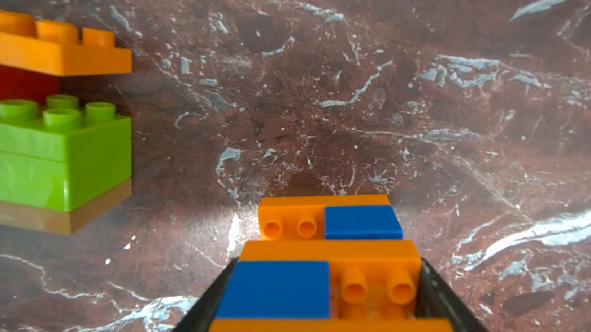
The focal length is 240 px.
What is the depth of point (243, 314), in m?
0.067
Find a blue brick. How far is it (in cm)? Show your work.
Pixel: (273, 290)
Edges: (225, 290), (329, 290)
Size in the image = 329 − 225 = 104 px
Actual size ≈ 3.2 cm
Distance = focal length × actual size ÷ size in the image = 240 × 3.2 ÷ 104 = 7.4 cm
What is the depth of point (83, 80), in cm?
11.1
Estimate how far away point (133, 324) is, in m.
0.144
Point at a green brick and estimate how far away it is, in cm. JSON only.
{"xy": [62, 132], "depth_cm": 8.6}
